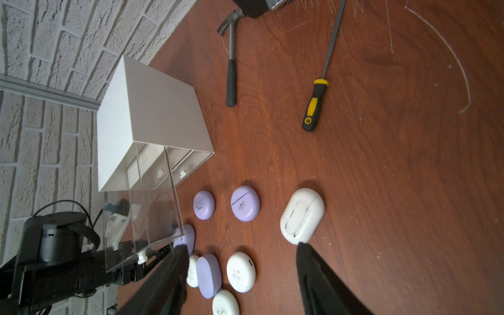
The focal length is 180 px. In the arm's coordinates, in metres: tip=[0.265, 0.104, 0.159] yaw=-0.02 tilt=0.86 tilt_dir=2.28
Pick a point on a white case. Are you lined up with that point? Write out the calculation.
White case: at (301, 215)
Where the gripper would land if lowered vertically: (317, 216)
Error right in the picture ~ -0.016 m
Error up in the picture ~ 0.000 m
Picture right, in the arm's axes = (cos(yaw), sin(yaw)) = (cos(-0.02), sin(-0.02)) = (1.000, -0.020)
Picture up, in the arm's axes = (-sin(yaw), cos(yaw)) = (0.020, 1.000)
Move = error right * picture right + error up * picture up = -0.016 * (1.000, -0.020) + 0.000 * (0.020, 1.000) = (-0.016, 0.000) m
New position = tip + move = (0.265, 0.104) + (-0.016, 0.000) = (0.249, 0.104) m
Length of the move = sqrt((-0.016)**2 + 0.000**2) = 0.016 m
Lined up (within 0.02 m)? 0.016 < 0.02, so yes
